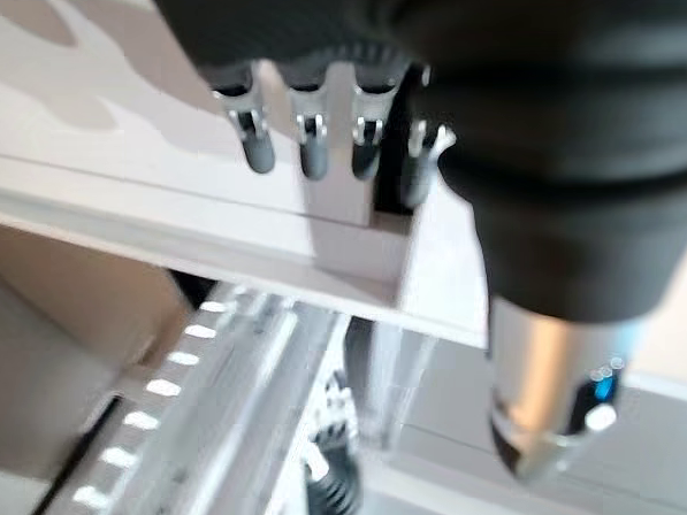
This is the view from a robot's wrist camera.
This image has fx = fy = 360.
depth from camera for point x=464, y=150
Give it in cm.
From where the picture was taken, point x=464, y=150 is about 6.3cm away.
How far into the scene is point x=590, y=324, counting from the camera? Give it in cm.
The range from the camera to point x=590, y=324 is 6.2cm.
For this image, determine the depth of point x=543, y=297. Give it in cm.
Point x=543, y=297 is at a depth of 6.3cm.
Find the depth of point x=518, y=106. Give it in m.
Point x=518, y=106 is at a depth of 0.050m.
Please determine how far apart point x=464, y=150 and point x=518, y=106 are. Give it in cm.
The real-world distance between point x=464, y=150 and point x=518, y=106 is approximately 1.3cm.
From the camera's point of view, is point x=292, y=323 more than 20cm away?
Yep.
